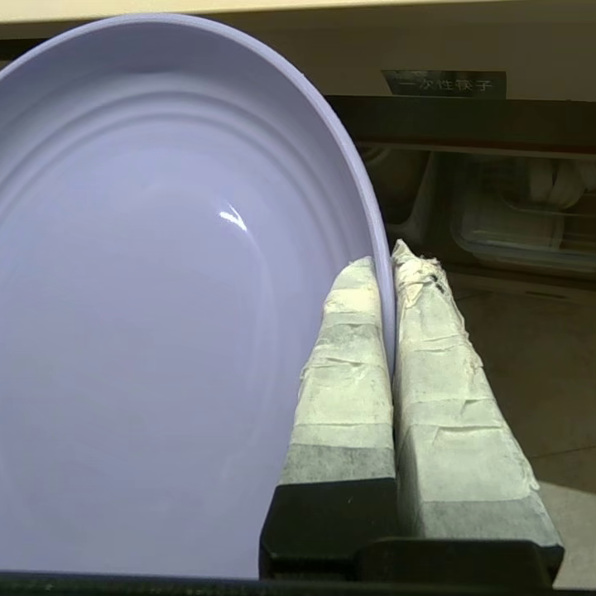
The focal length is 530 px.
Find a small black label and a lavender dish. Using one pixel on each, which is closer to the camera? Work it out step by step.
Small black label: at (443, 84), depth ≈ 27.7 cm
Lavender dish: at (93, 331), depth ≈ 17.9 cm
Depths: 17.9 < 27.7
Closer: lavender dish
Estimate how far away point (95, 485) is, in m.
0.169
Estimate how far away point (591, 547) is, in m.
0.940
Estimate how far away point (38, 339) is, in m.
0.183
